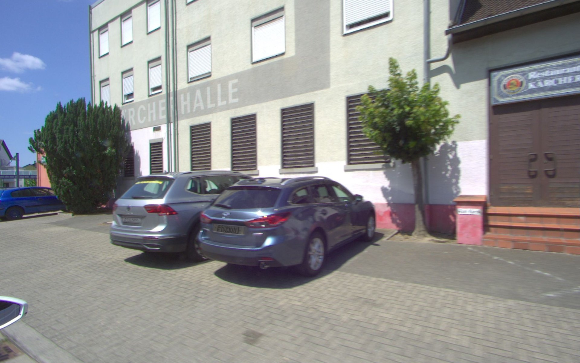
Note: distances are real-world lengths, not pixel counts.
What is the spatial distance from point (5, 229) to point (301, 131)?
1060 centimetres

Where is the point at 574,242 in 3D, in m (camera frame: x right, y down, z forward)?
(5.03, 0.94, 5.25)

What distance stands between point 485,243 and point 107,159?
15196mm

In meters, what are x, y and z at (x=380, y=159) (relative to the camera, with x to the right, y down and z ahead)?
(2.64, -0.77, 8.66)

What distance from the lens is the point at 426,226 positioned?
701cm

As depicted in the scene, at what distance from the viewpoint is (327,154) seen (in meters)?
9.42

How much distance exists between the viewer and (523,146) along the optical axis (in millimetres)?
6802

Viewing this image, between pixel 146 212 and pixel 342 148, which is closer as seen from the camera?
pixel 146 212

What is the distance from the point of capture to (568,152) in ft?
21.0

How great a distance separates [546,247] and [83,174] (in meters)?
16.4

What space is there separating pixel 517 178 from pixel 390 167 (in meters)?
2.87

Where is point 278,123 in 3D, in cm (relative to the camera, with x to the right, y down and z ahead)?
(-43, -213, 1045)

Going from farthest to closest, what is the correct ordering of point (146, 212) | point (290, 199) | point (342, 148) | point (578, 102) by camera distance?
point (342, 148), point (578, 102), point (146, 212), point (290, 199)

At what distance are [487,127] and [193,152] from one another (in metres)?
10.7

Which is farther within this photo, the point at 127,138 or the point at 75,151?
the point at 127,138

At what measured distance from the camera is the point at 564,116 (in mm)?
6435

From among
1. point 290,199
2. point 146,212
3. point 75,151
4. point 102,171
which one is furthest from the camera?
point 102,171

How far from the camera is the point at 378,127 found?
6.68 metres

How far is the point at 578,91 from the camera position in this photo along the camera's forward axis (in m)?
6.22

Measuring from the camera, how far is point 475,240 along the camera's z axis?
19.5 feet

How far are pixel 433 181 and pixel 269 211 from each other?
18.4 feet

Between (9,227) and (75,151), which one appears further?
(75,151)

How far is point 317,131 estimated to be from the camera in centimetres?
957
